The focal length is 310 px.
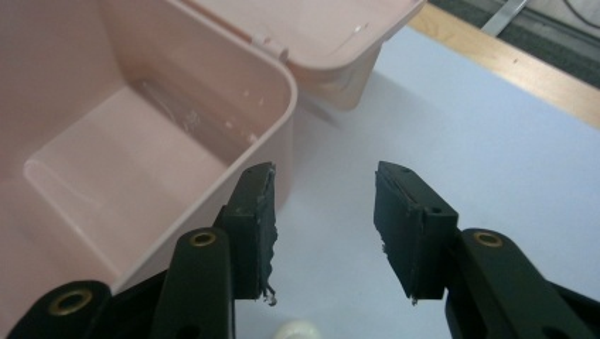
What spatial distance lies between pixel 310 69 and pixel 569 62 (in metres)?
1.53

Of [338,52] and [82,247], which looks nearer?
[338,52]

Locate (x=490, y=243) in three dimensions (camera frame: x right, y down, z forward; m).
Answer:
(0.041, 0.016, 0.066)

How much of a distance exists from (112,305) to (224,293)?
0.073 feet

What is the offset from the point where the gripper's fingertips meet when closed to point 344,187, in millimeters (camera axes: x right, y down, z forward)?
(30, 9, 154)

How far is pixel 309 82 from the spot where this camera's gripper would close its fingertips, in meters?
0.09

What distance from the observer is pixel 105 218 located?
0.25 m

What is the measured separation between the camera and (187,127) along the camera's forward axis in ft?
0.94

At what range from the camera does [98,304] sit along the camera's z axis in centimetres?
5.4

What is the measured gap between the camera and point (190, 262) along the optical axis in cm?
6.2

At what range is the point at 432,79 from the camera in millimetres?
321

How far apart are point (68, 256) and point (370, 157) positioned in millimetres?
260

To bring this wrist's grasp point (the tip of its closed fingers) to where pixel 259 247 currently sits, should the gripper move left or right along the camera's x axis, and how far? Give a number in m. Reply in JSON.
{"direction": "left", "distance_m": 0.019}

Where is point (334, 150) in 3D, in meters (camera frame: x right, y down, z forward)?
(0.032, -0.017, 0.282)

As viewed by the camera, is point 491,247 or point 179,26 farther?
point 179,26

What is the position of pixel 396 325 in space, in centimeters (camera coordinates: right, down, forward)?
(7.0, 11.3, 22.0)

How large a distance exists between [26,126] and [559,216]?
455mm

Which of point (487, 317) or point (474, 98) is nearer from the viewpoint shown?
point (487, 317)

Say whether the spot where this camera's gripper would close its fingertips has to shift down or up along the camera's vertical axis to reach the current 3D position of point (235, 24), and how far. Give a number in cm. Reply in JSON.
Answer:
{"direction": "up", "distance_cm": 9.5}

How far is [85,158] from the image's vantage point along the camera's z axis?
27.3 centimetres

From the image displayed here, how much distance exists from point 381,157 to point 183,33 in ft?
0.62

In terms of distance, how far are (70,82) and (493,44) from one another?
45.7 cm

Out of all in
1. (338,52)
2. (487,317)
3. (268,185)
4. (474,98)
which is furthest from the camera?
(474,98)

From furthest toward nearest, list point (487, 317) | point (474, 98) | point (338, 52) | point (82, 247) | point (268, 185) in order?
1. point (474, 98)
2. point (82, 247)
3. point (338, 52)
4. point (268, 185)
5. point (487, 317)

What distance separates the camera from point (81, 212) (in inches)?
9.94

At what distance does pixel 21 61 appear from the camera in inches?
9.02

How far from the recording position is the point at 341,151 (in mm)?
282
